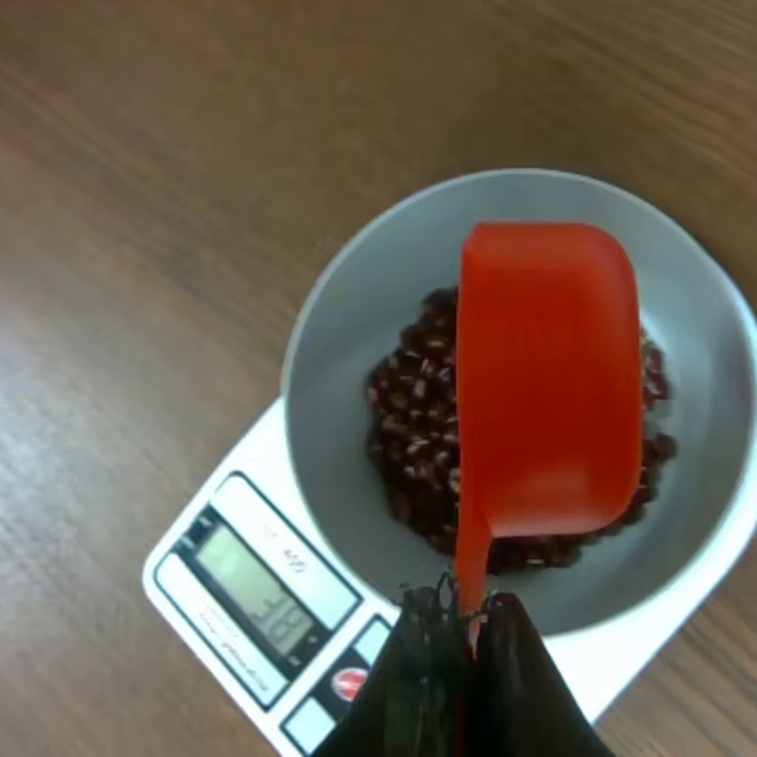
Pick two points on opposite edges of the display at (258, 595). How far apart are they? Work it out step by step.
True span ≈ 5.0 cm
Edges: (208, 539), (300, 641)
Span in pixels = √((300 − 208)² + (641 − 539)²) = 137 px
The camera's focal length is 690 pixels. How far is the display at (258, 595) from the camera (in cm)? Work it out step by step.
Depth = focal length × true span / span in pixels = 690 × 5.0 / 137 = 25.2 cm
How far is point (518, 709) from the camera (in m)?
0.06
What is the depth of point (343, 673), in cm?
23.2
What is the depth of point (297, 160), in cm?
29.5
